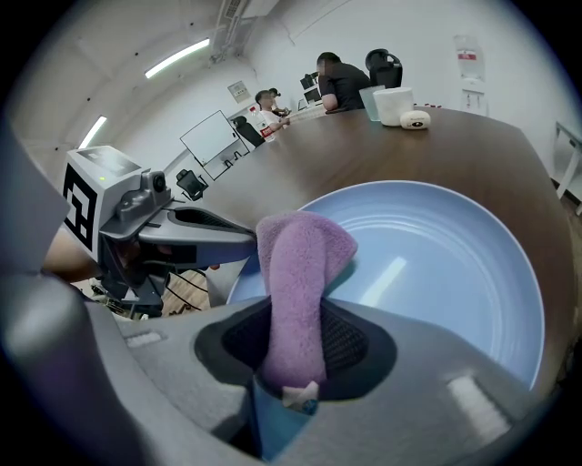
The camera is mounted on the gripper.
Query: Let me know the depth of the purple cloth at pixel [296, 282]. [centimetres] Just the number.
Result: 8.9
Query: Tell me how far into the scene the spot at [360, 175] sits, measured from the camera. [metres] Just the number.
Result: 0.195
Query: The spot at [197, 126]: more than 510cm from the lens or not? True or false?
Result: False.
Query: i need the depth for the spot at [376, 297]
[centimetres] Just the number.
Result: 9.1
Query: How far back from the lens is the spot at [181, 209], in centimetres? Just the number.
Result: 13.2
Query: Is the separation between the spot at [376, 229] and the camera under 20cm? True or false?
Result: True.
